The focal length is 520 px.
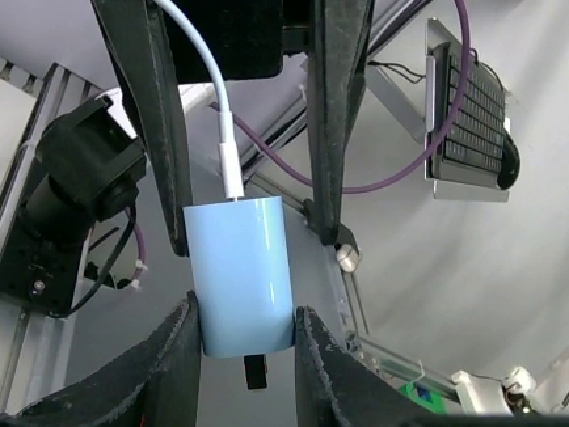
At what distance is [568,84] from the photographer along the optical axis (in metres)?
0.936

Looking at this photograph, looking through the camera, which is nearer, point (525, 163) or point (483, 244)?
point (525, 163)

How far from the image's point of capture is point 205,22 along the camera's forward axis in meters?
0.173

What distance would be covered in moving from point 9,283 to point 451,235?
38.20 inches

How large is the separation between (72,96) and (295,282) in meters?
0.410

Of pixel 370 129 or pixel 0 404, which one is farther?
pixel 370 129

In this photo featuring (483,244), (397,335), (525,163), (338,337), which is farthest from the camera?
(397,335)

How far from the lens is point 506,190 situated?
2.871ft

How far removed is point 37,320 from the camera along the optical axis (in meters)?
0.441

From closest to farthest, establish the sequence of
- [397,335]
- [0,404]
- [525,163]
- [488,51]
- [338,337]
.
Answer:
1. [0,404]
2. [338,337]
3. [488,51]
4. [525,163]
5. [397,335]

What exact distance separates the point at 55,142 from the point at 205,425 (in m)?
0.405

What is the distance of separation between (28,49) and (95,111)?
1.105ft

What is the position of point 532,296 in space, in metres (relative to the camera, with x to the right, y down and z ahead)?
(0.677, 0.228, 1.395)

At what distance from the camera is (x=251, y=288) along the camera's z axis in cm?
13.2

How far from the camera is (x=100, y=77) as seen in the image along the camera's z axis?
0.726 metres

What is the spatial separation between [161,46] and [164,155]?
0.029 meters

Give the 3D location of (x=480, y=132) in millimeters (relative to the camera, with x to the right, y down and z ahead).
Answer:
(263, -107, 705)

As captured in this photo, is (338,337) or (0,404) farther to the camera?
(338,337)

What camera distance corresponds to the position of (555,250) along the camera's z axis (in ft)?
4.172

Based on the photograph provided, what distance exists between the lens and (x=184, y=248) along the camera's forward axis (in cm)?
14.5

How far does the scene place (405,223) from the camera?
3.719 feet

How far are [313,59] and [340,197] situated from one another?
0.038 metres

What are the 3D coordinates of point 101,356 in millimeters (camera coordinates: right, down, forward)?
(-170, 133, 462)
